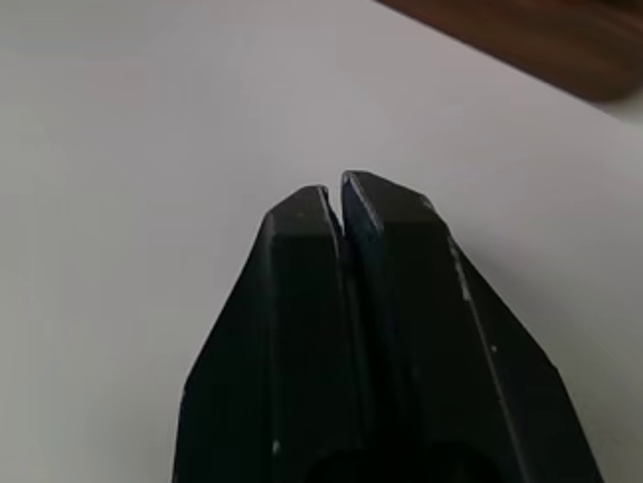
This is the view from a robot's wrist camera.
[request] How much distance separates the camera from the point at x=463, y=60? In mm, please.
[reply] Estimated at 185 mm.
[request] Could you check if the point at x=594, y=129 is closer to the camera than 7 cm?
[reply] no
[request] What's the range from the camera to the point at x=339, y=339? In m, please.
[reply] Around 0.067 m.
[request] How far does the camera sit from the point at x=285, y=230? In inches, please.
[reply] The camera is 3.1 in from the point at x=285, y=230.
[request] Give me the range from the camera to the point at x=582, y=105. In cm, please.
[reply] I'd say 17.5 cm.
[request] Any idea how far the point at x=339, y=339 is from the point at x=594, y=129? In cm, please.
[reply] About 12.3 cm, straight-line.
